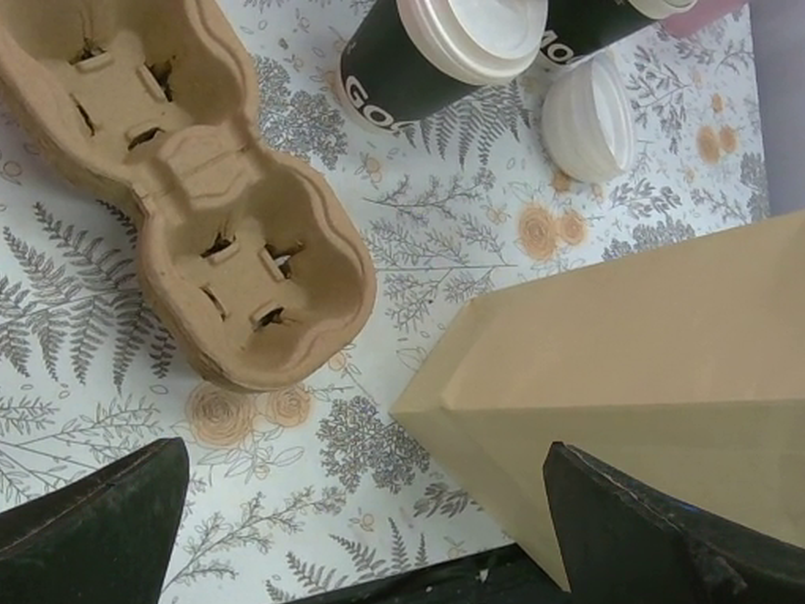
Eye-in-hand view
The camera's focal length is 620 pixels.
<question>How much more forward travel do the fingers need to be level with the tan paper bag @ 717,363? Answer in inches. Digits only.</question>
<answer>2.9</answer>
<question>In 3D, how far are the fingertips from the white lid @ 586,130? Answer in inches. Digits only.</question>
<answer>16.1</answer>
<question>how far left or right do the fingers have to go to be in line with the tan paper bag
Answer in inches. Digits only. Positive means right.</question>
<answer>5.1</answer>
